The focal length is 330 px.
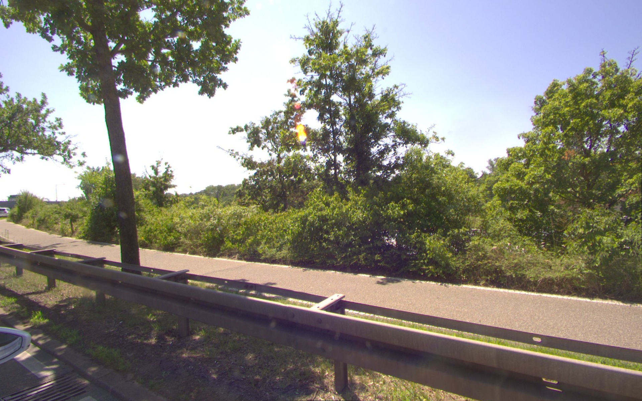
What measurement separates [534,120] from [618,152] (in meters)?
2.42

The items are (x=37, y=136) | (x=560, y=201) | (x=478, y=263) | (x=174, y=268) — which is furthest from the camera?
(x=37, y=136)

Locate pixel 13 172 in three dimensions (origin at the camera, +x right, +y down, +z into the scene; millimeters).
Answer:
(-19477, -2049, 20735)

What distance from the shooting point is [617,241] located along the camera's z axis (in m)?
5.29

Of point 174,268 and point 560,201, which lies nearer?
point 174,268

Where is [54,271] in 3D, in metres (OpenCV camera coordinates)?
(-3.71, 0.87, 4.57)

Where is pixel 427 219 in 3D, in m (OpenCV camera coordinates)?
(2.26, 0.26, 6.99)

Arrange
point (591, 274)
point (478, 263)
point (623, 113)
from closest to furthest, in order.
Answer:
point (591, 274) < point (478, 263) < point (623, 113)

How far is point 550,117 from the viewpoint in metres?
7.21

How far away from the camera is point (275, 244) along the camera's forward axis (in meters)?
8.12

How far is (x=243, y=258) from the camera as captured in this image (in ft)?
26.8

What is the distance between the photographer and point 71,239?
14056 millimetres

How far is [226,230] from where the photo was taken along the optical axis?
9.97 m

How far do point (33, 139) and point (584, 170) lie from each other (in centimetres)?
1659

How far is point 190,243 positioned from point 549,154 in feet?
30.0

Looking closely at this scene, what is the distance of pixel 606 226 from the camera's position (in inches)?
179

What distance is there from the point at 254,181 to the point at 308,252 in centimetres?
982

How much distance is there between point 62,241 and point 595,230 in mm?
17169

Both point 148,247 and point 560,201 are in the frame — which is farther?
point 148,247

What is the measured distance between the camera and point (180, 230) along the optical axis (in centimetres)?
1035

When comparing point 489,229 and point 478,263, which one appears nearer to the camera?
point 478,263

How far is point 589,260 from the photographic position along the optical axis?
15.8ft

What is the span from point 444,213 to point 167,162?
743 inches
